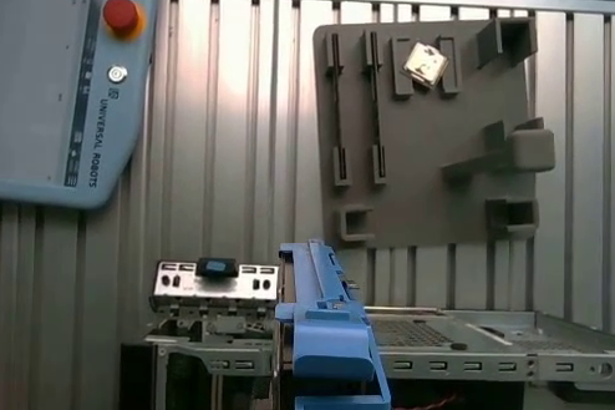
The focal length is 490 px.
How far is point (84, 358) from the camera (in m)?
0.466
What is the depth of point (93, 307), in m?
0.467
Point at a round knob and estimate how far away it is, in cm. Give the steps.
Location: (120, 13)
Edges: (109, 27), (134, 2)
Span in pixels = sqrt((134 - 109)^2 + (27 - 2)^2) = 35 px
Real span: about 3.0 cm
Depth = focal length * real span / span in pixels = 490 * 3.0 / 35 = 42.0 cm
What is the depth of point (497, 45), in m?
0.445
